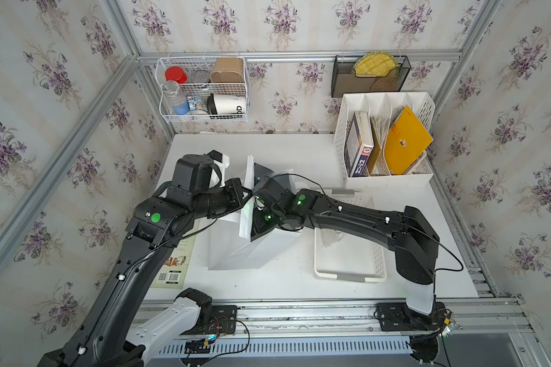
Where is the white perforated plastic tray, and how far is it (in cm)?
(343, 257), 85.7 cm
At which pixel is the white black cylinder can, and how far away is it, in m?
(216, 104), 0.930 m
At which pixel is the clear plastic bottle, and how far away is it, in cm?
(176, 102), 92.8 cm
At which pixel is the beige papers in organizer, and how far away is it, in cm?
(380, 123), 94.3 cm
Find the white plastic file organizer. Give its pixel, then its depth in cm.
(382, 140), 88.7 cm
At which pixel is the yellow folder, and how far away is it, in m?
(408, 138), 0.974 m
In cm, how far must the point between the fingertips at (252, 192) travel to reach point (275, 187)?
7.7
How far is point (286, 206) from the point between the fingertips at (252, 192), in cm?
10.2
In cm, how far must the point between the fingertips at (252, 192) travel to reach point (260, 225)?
10.2
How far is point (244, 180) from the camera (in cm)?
66.6
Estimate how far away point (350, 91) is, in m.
0.986
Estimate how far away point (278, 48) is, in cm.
97.8
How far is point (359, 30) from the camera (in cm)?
92.7
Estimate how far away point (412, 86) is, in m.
1.093
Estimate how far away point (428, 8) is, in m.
0.869
